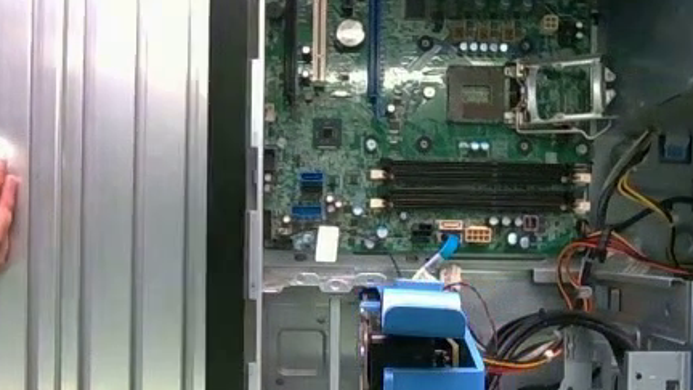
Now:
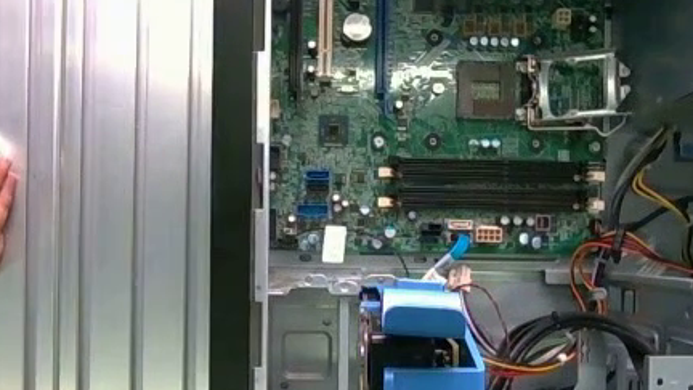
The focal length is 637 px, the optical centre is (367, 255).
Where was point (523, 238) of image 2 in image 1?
[512, 238]
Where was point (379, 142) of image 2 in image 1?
[371, 144]
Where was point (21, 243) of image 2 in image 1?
[24, 242]
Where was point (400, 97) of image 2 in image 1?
[392, 101]
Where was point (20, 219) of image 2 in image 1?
[22, 219]
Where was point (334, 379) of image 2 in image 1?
[326, 375]
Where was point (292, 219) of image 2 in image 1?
[287, 219]
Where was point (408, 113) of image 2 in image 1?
[400, 116]
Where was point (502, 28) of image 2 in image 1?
[491, 33]
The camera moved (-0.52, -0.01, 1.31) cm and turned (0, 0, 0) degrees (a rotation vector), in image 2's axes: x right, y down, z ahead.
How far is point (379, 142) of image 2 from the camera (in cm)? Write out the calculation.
Same point in image 1: (371, 144)
Lens distortion: small
With the camera's turn undone = (371, 144) rotated by (0, 0, 0) degrees = (371, 144)
Shift in x = 371 - 379 = -8 px, too small to triangulate
Estimated depth ~ 45.3 cm
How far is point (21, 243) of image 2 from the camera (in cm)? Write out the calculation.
Same point in image 1: (24, 242)
Lens distortion: small
With the camera's turn undone = (24, 242) rotated by (0, 0, 0) degrees = (24, 242)
Shift in x = 24 - 21 = 3 px, too small to triangulate
Estimated depth ~ 46.8 cm
